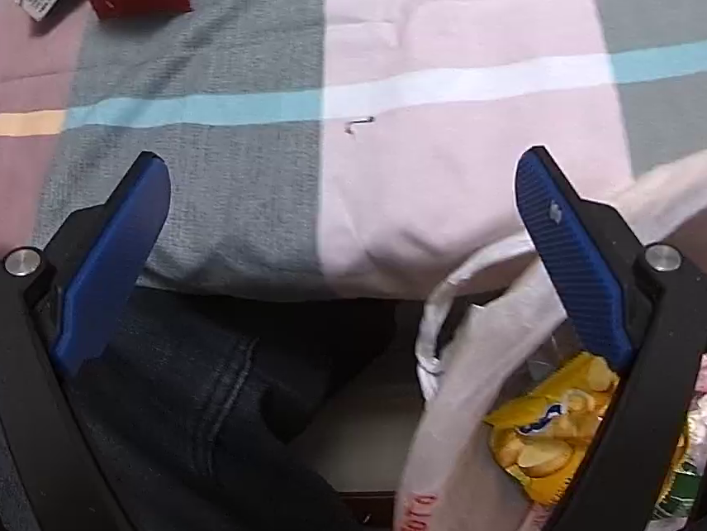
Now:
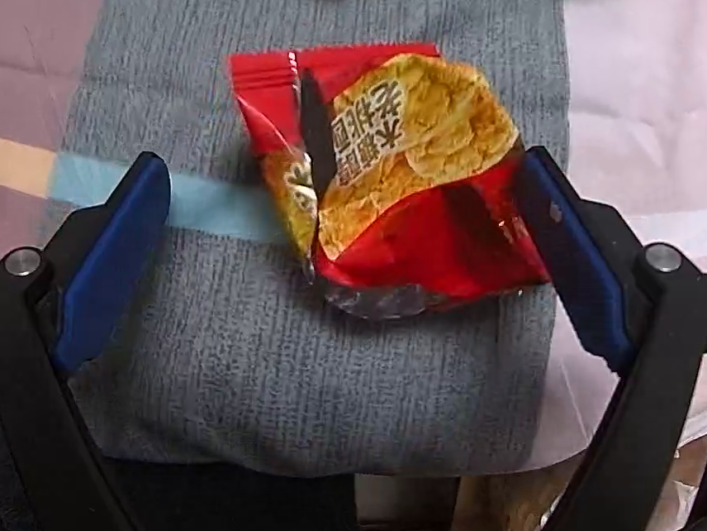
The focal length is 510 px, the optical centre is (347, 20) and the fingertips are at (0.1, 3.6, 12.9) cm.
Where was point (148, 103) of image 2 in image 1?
[107, 72]
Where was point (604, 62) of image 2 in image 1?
out of view
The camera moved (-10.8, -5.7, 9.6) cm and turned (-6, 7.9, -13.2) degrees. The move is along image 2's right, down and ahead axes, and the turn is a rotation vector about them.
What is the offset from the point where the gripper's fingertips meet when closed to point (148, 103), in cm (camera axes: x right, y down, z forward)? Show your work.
Same point in image 1: (107, 72)
Lens distortion: significant, but it mostly cancels in the depth
Corrected for the turn = (107, 72) rotated by (6, -7.9, 13.2) degrees = (15, -48)
Disparity in y = -48 - 103 = -151 px
Pixels from centre = -48 - 20 = -68 px
Depth = (focal length · move down - pixels from centre · move ahead) / disparity = (510 · (-5.7) - (-68) · 9.6) / (-151) = (-2907 - (-652.8)) / (-151) = -2254.2 / (-151) = 14.9 cm
Right of the camera ≈ -6.3 cm
Down from the camera ≈ 2.6 cm
Offset = (right, down, depth) - fingertips = (-6.3, 2.6, 14.9) - (0.1, 3.6, 12.9) = (-6.4, -1.0, 2.0) cm
Between the fingers? no
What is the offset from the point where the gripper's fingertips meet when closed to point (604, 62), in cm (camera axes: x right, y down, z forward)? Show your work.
Same point in image 1: out of view, so can't triangulate
Depth by eye ≈ 14.9 cm
Right of the camera ≈ 8.3 cm
Down from the camera ≈ 1.3 cm
Offset = (right, down, depth) - fingertips = (8.3, 1.3, 14.9) - (0.1, 3.6, 12.9) = (8.2, -2.3, 2.0) cm
Between the fingers? no
